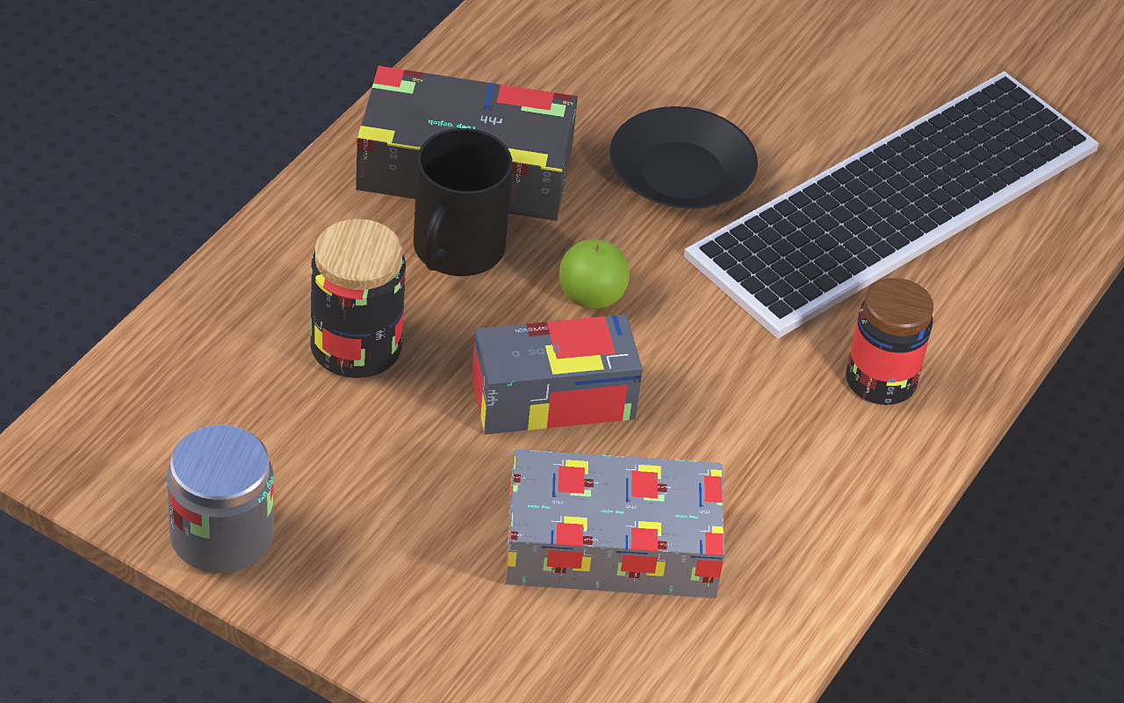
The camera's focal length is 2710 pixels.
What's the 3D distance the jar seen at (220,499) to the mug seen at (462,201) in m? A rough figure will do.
0.4 meters.
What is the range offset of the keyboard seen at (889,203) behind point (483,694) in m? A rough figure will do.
0.4 meters.
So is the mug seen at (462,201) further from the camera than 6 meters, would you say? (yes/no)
No.
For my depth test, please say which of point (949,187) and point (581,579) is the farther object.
Point (949,187).
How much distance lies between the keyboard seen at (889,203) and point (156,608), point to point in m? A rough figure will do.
1.0 meters.
